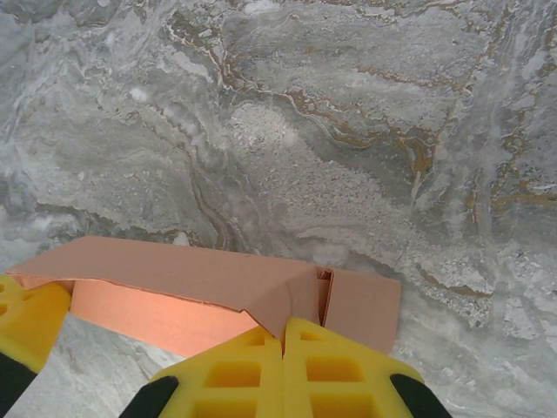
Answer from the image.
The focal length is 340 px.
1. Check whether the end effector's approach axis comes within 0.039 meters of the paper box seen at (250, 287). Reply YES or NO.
YES
